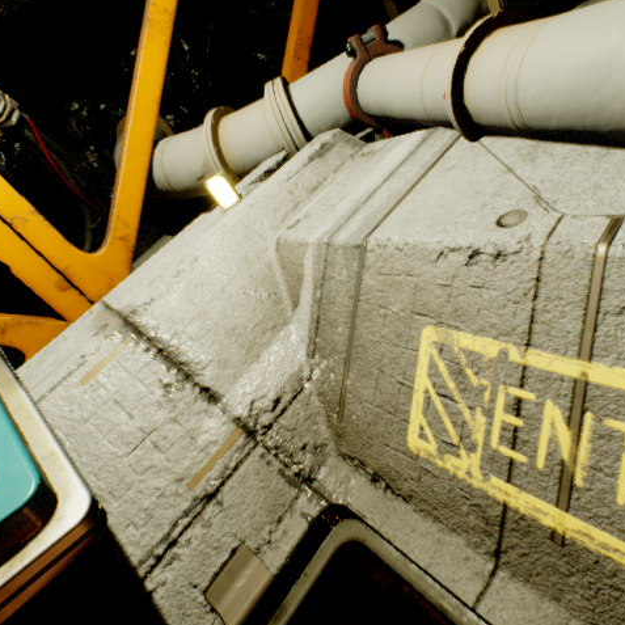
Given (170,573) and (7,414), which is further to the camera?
(170,573)

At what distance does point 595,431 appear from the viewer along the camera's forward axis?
2.97ft

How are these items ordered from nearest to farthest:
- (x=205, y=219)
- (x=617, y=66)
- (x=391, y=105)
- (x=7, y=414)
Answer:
(x=617, y=66)
(x=7, y=414)
(x=391, y=105)
(x=205, y=219)

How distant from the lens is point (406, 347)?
1.33 metres

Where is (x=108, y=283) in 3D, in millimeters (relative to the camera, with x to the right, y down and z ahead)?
(-1546, -227, 3189)

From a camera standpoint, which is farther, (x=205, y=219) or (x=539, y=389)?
(x=205, y=219)

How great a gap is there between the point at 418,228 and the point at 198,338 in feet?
3.43

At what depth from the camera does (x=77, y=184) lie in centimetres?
359

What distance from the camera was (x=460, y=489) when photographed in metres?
1.16

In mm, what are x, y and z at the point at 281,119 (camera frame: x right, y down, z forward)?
(-200, -1234, 2607)

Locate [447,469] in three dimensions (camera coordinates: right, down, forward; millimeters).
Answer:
(378, 436, 1197)

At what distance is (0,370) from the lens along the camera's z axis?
64.3 inches

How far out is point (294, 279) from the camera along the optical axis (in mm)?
1866

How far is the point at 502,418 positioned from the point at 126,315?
159cm

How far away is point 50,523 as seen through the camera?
115 cm

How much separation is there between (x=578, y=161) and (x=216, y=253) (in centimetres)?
151

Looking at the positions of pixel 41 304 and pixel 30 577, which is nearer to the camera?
pixel 30 577

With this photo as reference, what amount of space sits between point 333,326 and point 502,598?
0.94m

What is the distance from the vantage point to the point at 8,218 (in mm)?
2773

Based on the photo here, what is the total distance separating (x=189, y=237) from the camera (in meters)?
2.36

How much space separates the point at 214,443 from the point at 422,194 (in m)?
1.22

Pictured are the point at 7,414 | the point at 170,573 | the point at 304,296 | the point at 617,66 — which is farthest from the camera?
the point at 304,296

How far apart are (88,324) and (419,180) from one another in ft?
5.72
